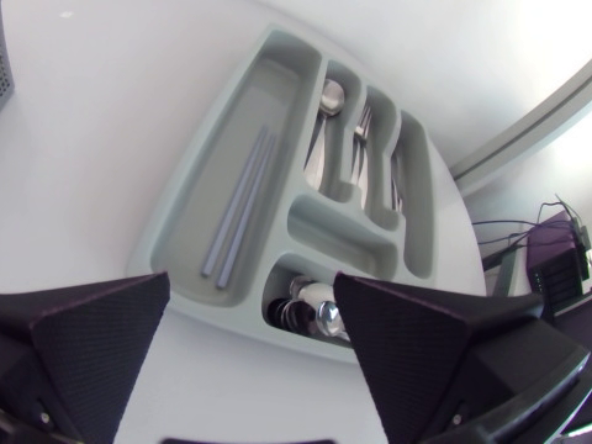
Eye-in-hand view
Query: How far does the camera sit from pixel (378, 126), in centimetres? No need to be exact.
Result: 37
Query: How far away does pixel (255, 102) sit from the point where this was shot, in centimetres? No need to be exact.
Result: 31
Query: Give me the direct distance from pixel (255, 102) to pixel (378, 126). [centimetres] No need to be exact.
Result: 18
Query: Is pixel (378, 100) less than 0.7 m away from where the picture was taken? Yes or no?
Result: yes
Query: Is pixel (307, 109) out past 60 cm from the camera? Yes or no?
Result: no
